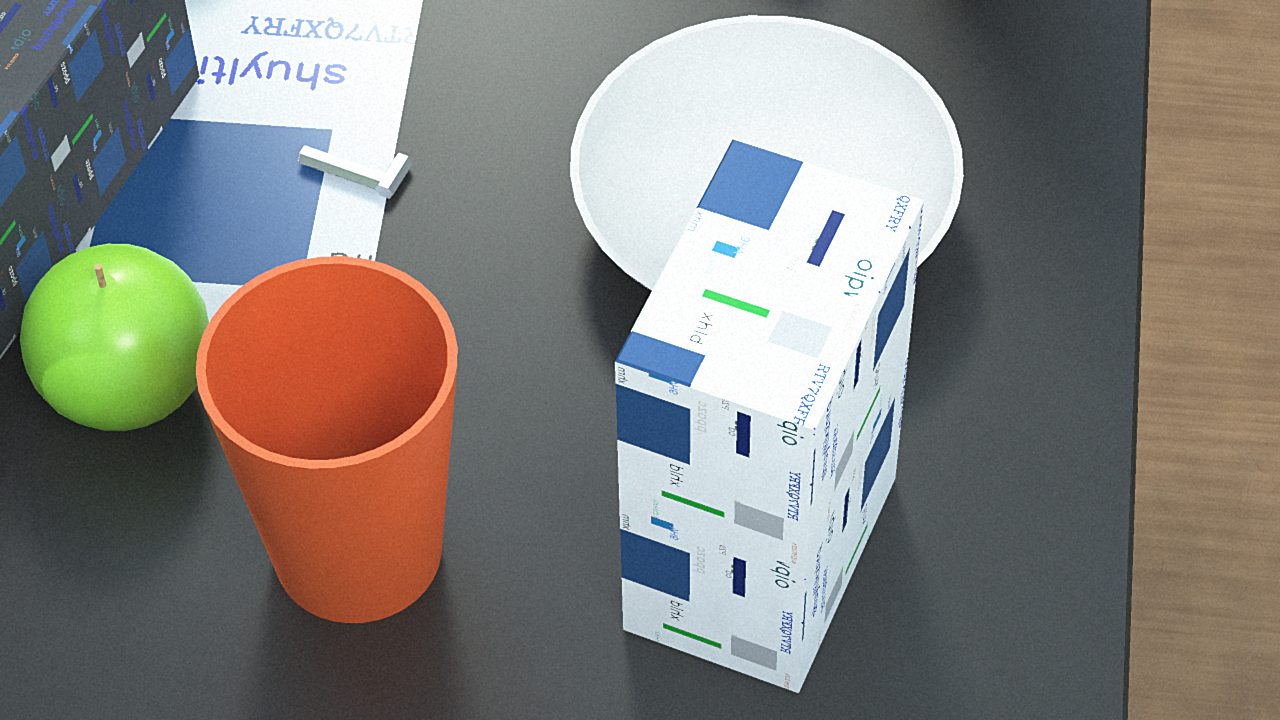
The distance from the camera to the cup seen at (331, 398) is 1.009 m.
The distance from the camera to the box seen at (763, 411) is 0.876 m.
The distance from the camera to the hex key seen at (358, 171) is 1.119 m.
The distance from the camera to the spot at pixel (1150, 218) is 2.063 m.
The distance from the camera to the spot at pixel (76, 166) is 1.083 m.
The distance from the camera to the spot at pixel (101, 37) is 1.067 m.
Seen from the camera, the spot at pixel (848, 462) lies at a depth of 0.944 m.
